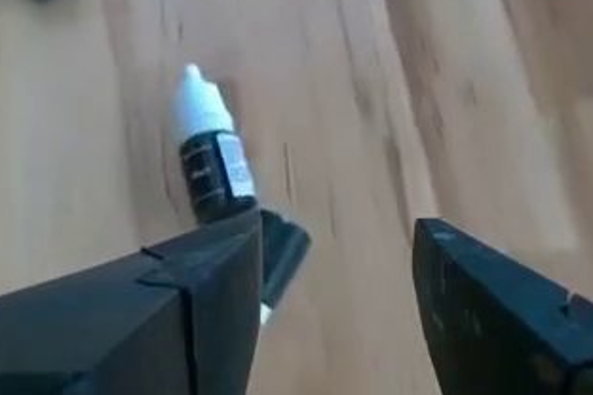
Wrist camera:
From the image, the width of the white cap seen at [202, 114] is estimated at 1.4 centimetres.
